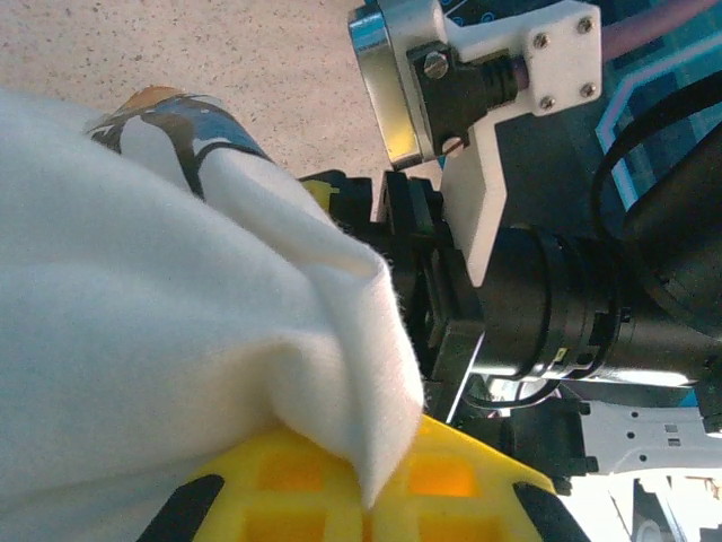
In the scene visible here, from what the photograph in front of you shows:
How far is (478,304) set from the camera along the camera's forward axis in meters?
0.122

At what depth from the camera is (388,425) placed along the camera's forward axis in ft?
0.214

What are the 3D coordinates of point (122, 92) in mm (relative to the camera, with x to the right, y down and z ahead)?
(-168, -126, 306)

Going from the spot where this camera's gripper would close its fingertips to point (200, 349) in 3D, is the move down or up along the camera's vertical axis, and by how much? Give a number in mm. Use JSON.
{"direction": "up", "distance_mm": 22}

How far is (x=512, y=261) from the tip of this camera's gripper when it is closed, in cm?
8.8

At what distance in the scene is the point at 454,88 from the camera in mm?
107

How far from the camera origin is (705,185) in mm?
119

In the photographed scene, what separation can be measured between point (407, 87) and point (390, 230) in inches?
2.07

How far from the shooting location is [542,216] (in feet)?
2.157

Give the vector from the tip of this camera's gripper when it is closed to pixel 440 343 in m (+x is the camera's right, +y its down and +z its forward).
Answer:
(0.020, -0.015, 0.025)

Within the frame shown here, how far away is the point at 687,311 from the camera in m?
0.137

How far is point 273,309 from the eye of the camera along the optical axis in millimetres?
68

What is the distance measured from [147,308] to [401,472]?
0.048 meters

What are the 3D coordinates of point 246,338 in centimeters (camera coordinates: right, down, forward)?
(-1.7, 1.0, 6.7)

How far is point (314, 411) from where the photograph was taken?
67mm

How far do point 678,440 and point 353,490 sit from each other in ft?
1.370

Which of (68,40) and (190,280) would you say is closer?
(190,280)

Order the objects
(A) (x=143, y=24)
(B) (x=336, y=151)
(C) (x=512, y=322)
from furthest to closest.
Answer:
(B) (x=336, y=151), (A) (x=143, y=24), (C) (x=512, y=322)

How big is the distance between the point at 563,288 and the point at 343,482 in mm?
118

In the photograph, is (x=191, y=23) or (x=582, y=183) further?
(x=582, y=183)

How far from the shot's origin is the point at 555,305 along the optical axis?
0.151 metres

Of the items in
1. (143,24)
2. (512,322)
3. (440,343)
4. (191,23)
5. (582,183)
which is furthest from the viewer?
(582,183)

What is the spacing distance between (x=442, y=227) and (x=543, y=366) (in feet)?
0.203

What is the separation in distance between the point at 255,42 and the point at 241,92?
0.068 m

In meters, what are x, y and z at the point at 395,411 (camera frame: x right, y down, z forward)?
(0.005, 0.021, 0.066)

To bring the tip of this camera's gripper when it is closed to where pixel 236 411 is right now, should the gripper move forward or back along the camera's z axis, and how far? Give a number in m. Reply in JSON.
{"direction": "back", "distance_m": 0.020}
